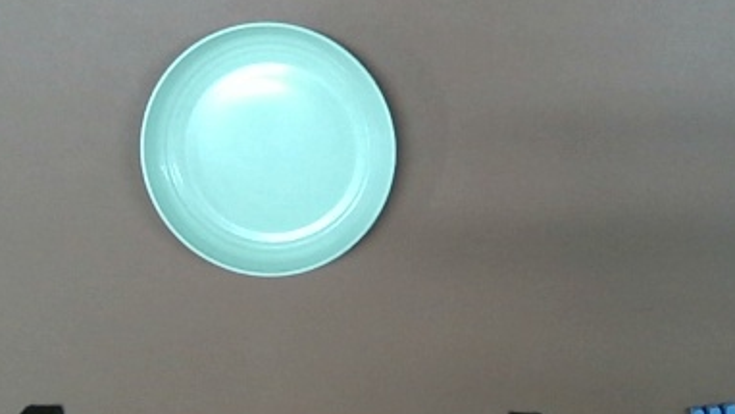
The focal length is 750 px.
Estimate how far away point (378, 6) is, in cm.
58.7
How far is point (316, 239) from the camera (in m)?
0.603
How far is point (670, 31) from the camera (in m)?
0.581
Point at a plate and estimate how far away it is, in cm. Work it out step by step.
Position in the image: (266, 129)
Opposite edges: (141, 150), (395, 150)
Size in pixels = 395 − 141 = 254 px
Real size ≈ 19.9 cm
Distance = focal length × real size / size in pixels = 750 × 19.9 / 254 = 58.8 cm
